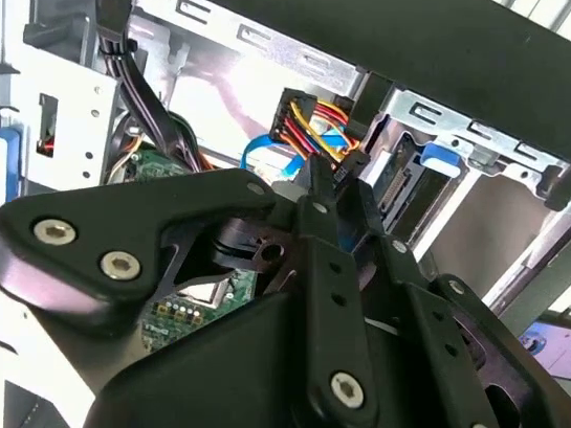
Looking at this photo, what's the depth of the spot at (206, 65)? About 0.317 m.
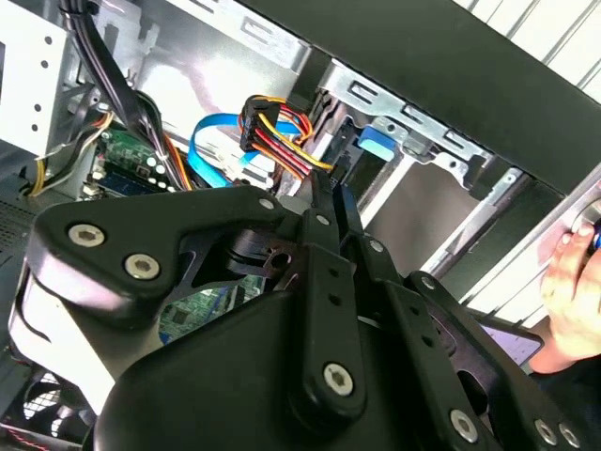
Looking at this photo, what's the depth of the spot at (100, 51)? About 0.182 m.
